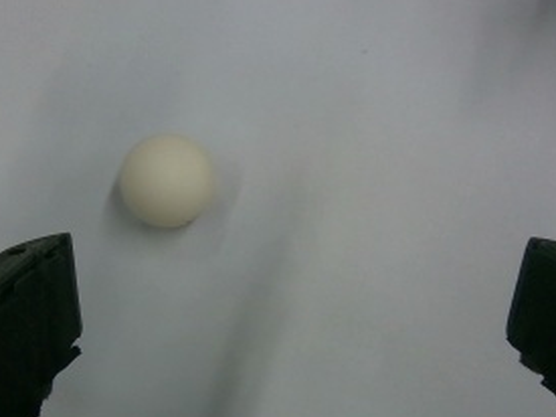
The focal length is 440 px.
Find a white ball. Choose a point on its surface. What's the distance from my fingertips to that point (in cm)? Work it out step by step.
Where the fingertips would meet: at (290, 264), depth ≈ 11.4 cm
White ball: at (168, 171), depth ≈ 17.3 cm
Ahead = object depth - fingertip depth = 17.3 - 11.4 = 5.9 cm
Right of the fingertips ≈ -4.3 cm
Down from the fingertips ≈ -3.3 cm
Distance = √(ahead² + right² + down²) = √(5.9² + (-4.3)² + (-3.3)²) = 8.0 cm
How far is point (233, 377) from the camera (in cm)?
19.5
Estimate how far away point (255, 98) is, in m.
0.219
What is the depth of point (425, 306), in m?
0.205
